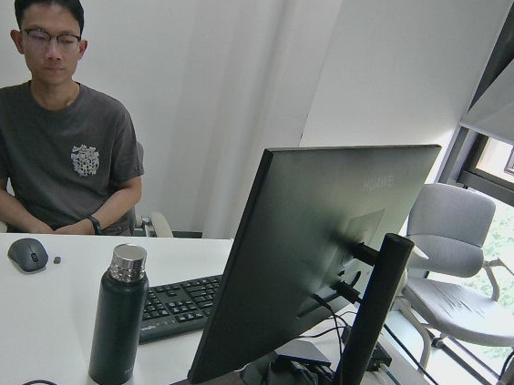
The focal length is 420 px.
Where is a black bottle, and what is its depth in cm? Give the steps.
Location: (124, 282)
Edges: (97, 311), (140, 319)
Size in the image = sqrt((140 - 97)^2 + (319 - 311)^2) = 44 px
Real size: about 6.4 cm
Distance = focal length * real size / size in the image = 420 * 6.4 / 44 = 61.1 cm
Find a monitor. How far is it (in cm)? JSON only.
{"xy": [318, 202], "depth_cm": 50.6}
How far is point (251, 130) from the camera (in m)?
2.122
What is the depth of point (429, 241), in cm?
199.4
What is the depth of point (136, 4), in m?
2.015
